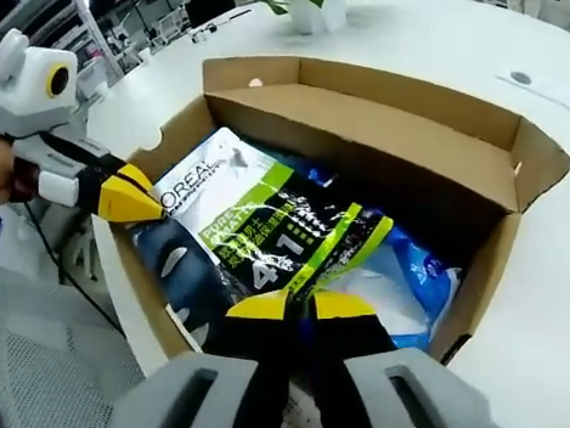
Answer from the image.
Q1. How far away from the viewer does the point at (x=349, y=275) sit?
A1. Roughly 0.142 meters

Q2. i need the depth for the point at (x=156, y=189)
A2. Roughly 0.178 meters

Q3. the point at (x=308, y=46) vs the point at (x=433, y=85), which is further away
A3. The point at (x=308, y=46)

